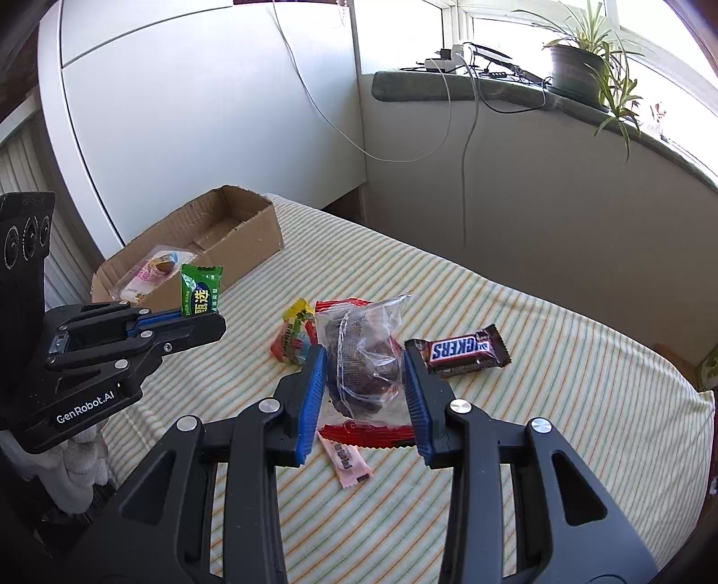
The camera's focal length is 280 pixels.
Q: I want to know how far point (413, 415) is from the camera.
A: around 0.087m
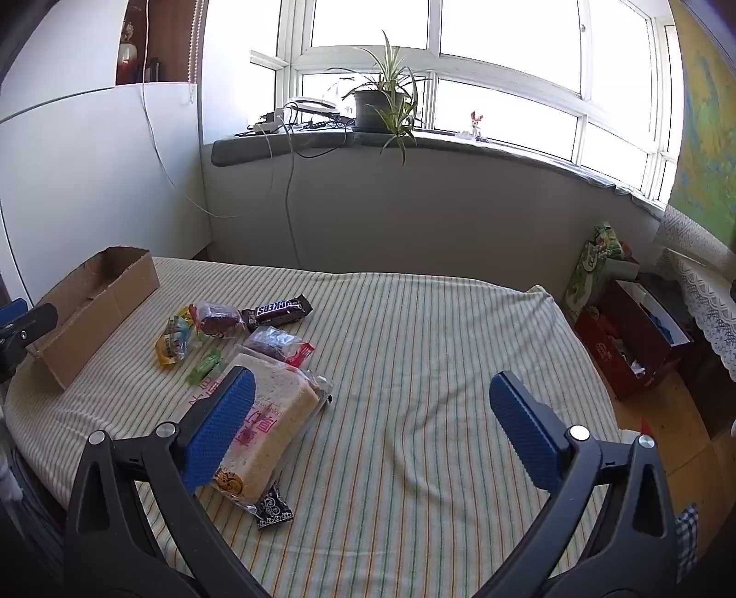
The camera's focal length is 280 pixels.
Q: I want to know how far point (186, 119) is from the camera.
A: around 0.545m
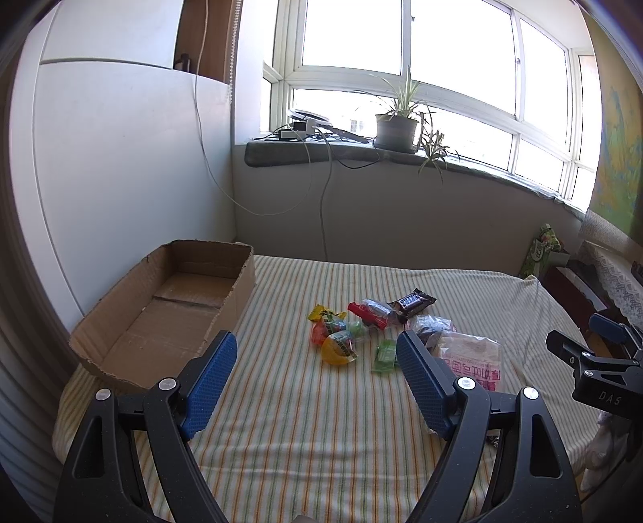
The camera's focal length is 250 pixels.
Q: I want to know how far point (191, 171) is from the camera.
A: around 0.483m
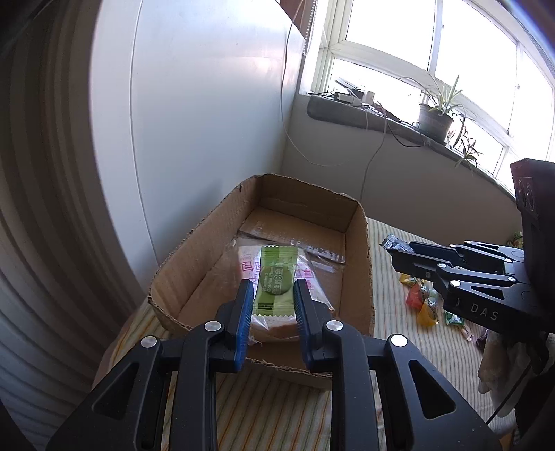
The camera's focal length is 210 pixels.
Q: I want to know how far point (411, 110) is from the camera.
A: around 1.028m
